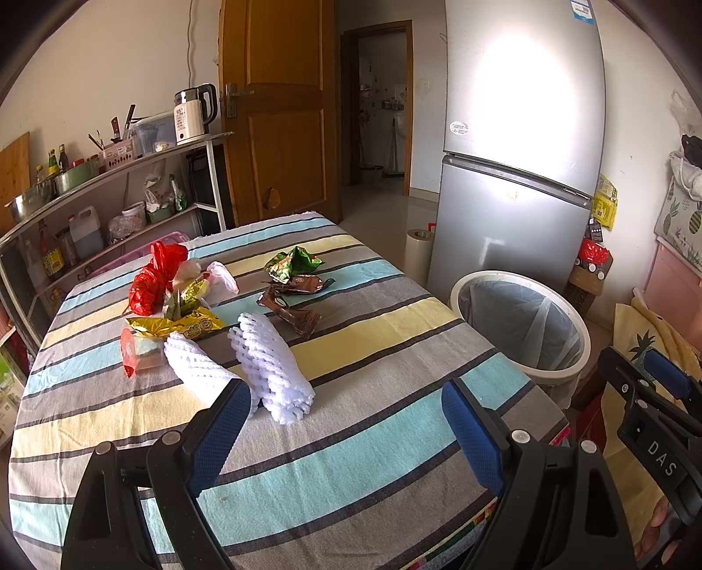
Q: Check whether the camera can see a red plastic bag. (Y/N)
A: Y.
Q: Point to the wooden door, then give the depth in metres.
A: 274,114, 1.09 m
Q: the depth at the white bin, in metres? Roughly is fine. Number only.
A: 0.43
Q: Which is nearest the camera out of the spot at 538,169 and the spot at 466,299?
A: spot at 466,299
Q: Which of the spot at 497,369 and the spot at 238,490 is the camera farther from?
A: spot at 497,369
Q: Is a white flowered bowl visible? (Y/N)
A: N.
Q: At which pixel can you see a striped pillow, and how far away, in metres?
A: Can't see any striped pillow.
